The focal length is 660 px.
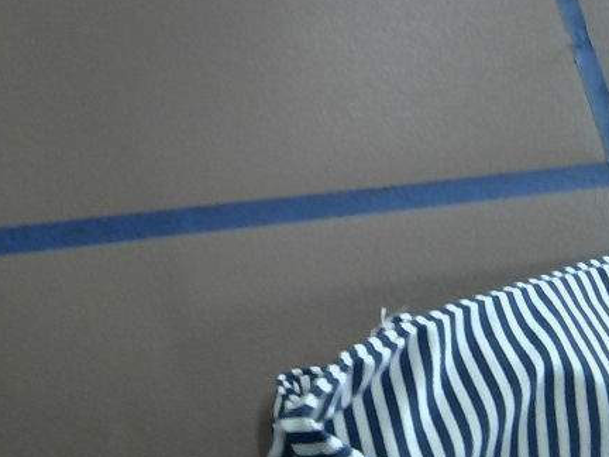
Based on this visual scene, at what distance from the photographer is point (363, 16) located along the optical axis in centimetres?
26.0

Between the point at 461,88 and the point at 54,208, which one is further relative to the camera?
the point at 461,88

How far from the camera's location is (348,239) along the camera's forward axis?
0.767 feet

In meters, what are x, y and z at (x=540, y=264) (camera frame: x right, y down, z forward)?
(0.086, 0.013, 0.242)

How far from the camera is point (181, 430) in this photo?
20.8cm

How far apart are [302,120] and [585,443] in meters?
0.144

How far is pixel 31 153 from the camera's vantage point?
0.226 m

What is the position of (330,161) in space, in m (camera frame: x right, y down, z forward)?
(0.010, -0.025, 0.241)

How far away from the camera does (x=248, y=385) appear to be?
0.215 meters

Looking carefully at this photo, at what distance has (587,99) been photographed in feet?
0.867

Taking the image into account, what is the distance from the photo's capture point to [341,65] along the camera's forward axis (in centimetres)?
25.3

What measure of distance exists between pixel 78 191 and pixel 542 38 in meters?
0.191

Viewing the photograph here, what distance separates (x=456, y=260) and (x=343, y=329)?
0.160ft

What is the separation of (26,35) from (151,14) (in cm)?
4.7

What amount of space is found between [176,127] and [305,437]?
117 millimetres

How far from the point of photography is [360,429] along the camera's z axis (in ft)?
0.656

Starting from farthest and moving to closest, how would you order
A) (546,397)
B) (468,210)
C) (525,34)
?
(525,34) > (468,210) > (546,397)

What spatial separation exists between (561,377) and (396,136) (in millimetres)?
101

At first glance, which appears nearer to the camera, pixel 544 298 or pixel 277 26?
pixel 544 298

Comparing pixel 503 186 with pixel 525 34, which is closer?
pixel 503 186

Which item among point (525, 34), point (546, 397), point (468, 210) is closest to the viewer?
point (546, 397)

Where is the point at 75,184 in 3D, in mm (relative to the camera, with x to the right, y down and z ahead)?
(-80, -15, 225)

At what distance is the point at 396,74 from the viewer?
0.255 metres
